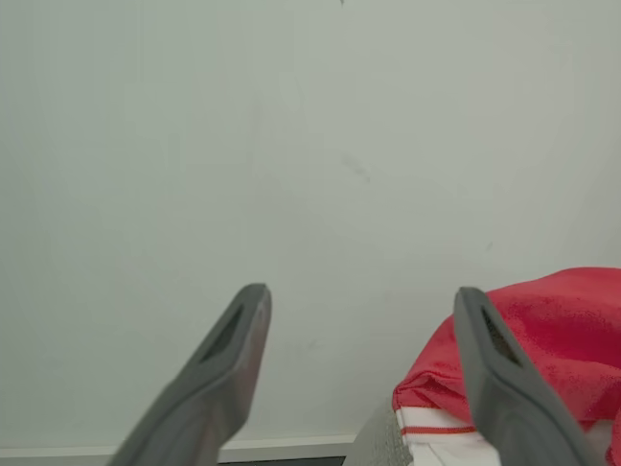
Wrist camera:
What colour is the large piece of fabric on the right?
Red, with white trim.

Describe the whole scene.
Two grey gripper fingers reach in from the bottom of the view, open and apart. Behind them is a plain, pale wall with a few faint marks and a white strip along its base. At the lower right, red fabric with white trim is draped over something grey.

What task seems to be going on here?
The gripper may be about to pick up a piece of cloth or clothing, though it isn't holding anything yet.

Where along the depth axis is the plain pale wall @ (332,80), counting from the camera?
47.3 cm

